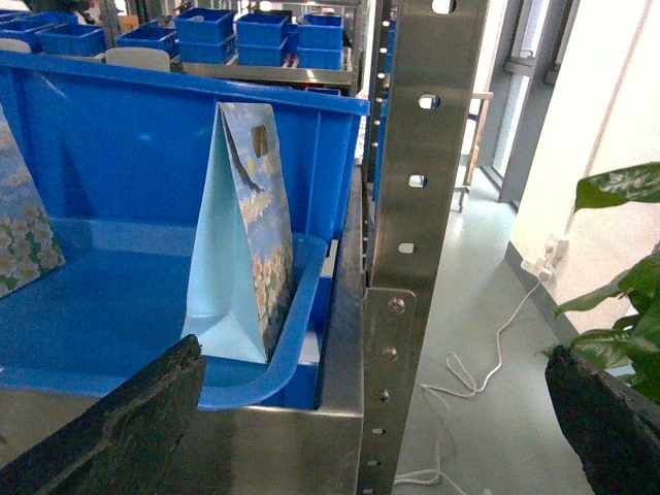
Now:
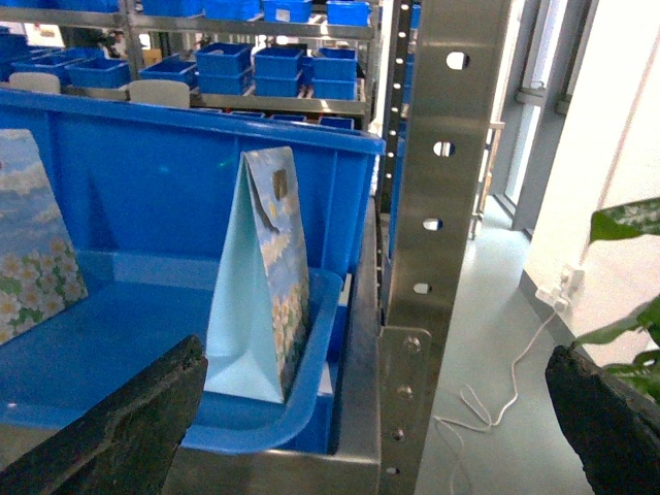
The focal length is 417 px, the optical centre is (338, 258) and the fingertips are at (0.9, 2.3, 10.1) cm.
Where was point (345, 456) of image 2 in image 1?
[329, 411]
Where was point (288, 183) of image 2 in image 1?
[269, 141]
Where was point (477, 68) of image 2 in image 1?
[465, 12]
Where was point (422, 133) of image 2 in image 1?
[405, 85]
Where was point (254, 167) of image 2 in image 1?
[230, 119]
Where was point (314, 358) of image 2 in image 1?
[297, 320]
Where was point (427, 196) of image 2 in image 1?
[411, 152]
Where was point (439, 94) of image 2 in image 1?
[424, 40]
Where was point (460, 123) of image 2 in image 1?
[446, 74]
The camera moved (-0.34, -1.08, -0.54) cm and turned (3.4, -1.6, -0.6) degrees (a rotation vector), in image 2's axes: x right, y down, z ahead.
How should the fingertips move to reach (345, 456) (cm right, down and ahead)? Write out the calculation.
In image 1: (329, 411)
Lens distortion: small
With the camera's turn undone = (329, 411) rotated by (-3.4, 1.6, 0.6) degrees = (339, 440)
Disparity in y = 440 - 456 = -16 px
Pixels from centre = 440 - 258 = 182 px
Depth = (focal length × move down - pixels from centre × move ahead) / disparity = (417 × (-1.08) - 182 × (-0.54)) / (-16) = (-450.36 - (-98.28)) / (-16) = -352.08 / (-16) = 22.0 cm
Right of the camera = (x - centre x) × depth / focal length = (345 - 338) × 22.0 / 417 = 0.4 cm
Down from the camera = (y - centre y) × depth / focal length = (456 - 258) × 22.0 / 417 = 10.4 cm
Offset = (right, down, depth) - fingertips = (0.4, 10.4, 22.0) - (0.9, 2.3, 10.1) = (-0.5, 8.1, 11.9) cm
If I closed now, would that point be between the fingertips? no
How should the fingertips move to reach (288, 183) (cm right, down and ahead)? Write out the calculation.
In image 1: (269, 141)
Lens distortion: small
With the camera's turn undone = (269, 141) rotated by (-3.4, 1.6, 0.6) degrees = (283, 167)
Disparity in y = 167 - 183 = -16 px
Pixels from centre = 167 - 258 = -91 px
Depth = (focal length × move down - pixels from centre × move ahead) / disparity = (417 × (-1.08) - (-91) × (-0.54)) / (-16) = (-450.36 - 49.14) / (-16) = -499.5 / (-16) = 31.2 cm
Right of the camera = (x - centre x) × depth / focal length = (288 - 338) × 31.2 / 417 = -3.7 cm
Down from the camera = (y - centre y) × depth / focal length = (183 - 258) × 31.2 / 417 = -5.6 cm
Offset = (right, down, depth) - fingertips = (-3.7, -5.6, 31.2) - (0.9, 2.3, 10.1) = (-4.6, -7.9, 21.1) cm
If I closed now, would that point be between the fingertips? no
